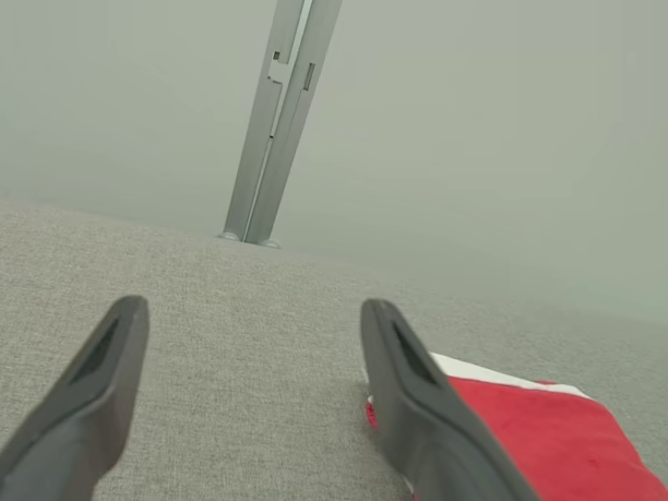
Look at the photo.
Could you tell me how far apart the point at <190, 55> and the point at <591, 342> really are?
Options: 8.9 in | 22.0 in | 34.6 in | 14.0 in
22.0 in
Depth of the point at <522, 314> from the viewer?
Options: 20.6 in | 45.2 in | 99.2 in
20.6 in
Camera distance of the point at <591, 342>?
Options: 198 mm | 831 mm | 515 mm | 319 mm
515 mm
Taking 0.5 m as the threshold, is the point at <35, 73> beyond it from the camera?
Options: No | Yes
Yes
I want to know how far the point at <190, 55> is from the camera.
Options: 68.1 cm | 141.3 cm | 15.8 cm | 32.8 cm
68.1 cm
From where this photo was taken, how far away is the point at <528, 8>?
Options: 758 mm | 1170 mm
758 mm
